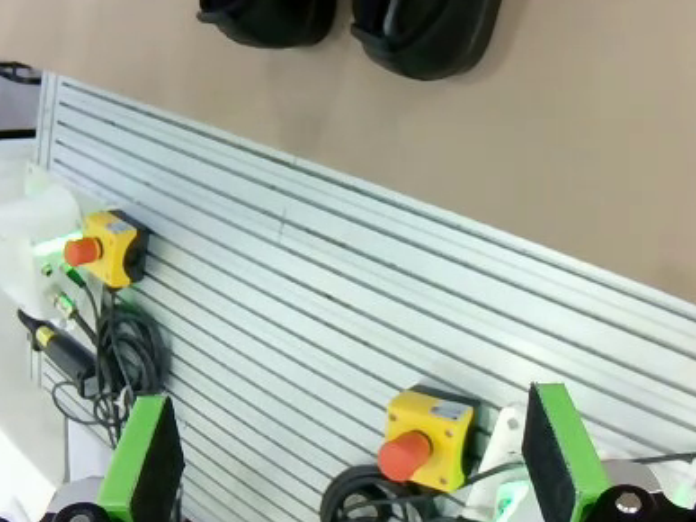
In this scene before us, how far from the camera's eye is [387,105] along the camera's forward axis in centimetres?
45.6

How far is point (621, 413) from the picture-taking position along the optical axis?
533mm

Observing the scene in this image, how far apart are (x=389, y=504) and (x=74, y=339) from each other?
58.3 cm

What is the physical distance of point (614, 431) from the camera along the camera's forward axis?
21.20 inches

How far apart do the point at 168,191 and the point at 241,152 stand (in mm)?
143

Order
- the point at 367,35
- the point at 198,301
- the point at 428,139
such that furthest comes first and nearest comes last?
the point at 198,301 → the point at 428,139 → the point at 367,35

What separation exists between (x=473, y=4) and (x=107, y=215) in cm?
63.6

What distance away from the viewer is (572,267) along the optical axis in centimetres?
53.7

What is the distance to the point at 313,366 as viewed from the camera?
2.374ft

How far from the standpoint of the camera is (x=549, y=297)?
55.4 cm

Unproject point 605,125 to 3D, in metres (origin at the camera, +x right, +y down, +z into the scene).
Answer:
(0.158, -0.081, 0.374)

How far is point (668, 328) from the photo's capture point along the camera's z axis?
19.62 inches

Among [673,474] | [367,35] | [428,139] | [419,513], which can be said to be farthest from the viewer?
[419,513]

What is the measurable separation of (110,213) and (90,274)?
10.7 centimetres

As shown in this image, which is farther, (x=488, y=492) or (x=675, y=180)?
(x=488, y=492)

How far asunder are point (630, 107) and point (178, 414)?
28.86 inches

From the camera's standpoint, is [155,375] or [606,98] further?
[155,375]

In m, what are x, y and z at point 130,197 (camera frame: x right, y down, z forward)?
(-0.295, -0.084, 0.853)

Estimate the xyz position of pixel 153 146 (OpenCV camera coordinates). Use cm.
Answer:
(-25.0, -14.5, 80.8)

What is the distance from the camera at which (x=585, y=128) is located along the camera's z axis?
38.1cm

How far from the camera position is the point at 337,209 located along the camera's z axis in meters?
0.663

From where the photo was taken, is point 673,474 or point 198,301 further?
point 198,301

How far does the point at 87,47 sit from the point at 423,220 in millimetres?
400
